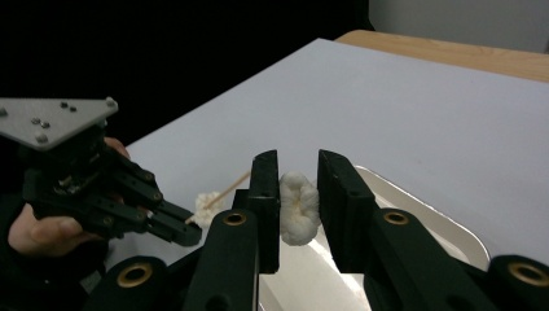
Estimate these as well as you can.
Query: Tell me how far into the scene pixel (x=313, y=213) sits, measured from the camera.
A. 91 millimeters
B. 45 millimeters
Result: A.
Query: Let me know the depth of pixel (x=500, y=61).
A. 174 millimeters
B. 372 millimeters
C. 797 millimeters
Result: B.
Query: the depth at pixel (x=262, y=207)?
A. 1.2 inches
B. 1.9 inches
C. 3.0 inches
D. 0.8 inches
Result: C.
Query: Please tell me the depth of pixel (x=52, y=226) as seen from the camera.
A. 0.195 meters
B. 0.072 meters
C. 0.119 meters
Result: A.
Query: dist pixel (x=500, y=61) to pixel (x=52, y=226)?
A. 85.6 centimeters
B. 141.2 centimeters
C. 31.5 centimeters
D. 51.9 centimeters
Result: D.
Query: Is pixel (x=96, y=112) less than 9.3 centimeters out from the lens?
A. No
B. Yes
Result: A.
